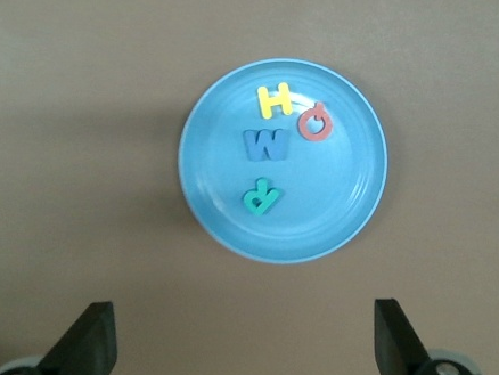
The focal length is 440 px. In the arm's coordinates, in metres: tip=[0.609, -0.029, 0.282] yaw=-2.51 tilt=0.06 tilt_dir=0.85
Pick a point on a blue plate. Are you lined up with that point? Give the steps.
Blue plate: pixel (284, 146)
Going straight down, the gripper lands at: (278, 169)
Error right in the picture ≈ 0.006 m
Error up in the picture ≈ 0.024 m
Picture right, in the arm's axes = (cos(yaw), sin(yaw)) = (cos(-2.51), sin(-2.51)) = (-0.807, -0.590)
Picture up, in the arm's axes = (-sin(yaw), cos(yaw)) = (0.590, -0.807)
Move = error right × picture right + error up × picture up = 0.006 × (-0.807, -0.590) + 0.024 × (0.590, -0.807) = (0.009, -0.023) m
New position = tip + move = (0.609, -0.029) + (0.009, -0.023) = (0.618, -0.052) m
Distance to move = √(0.009² + (-0.023)²) = 0.025 m
Lined up (within 0.02 m)? 0.025 ≥ 0.02, so no
